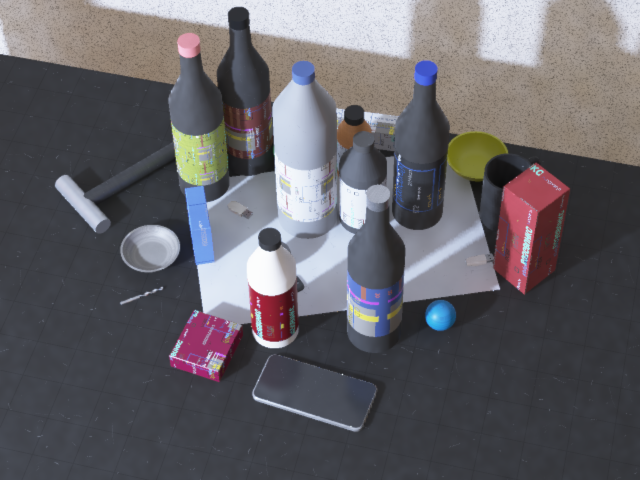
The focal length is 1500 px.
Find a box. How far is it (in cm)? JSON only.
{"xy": [199, 225], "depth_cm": 212.3}
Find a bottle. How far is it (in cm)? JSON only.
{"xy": [375, 278], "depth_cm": 194.9}
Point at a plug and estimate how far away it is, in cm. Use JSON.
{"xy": [239, 209], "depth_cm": 223.7}
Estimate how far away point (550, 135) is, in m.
2.706
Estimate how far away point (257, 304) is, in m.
2.022
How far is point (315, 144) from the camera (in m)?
2.049
